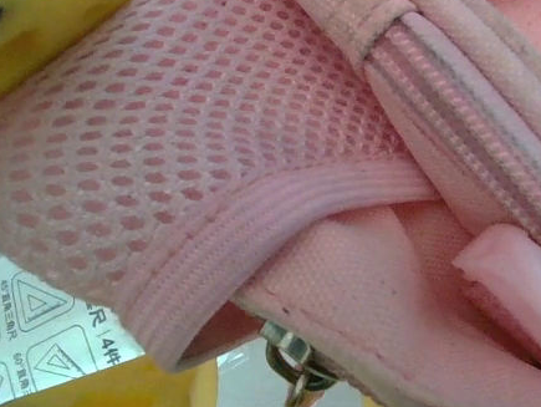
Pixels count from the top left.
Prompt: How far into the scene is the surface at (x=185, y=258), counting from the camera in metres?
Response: 0.056

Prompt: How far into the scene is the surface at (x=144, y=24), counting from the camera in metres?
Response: 0.065

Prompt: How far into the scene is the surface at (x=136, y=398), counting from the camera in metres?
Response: 0.074

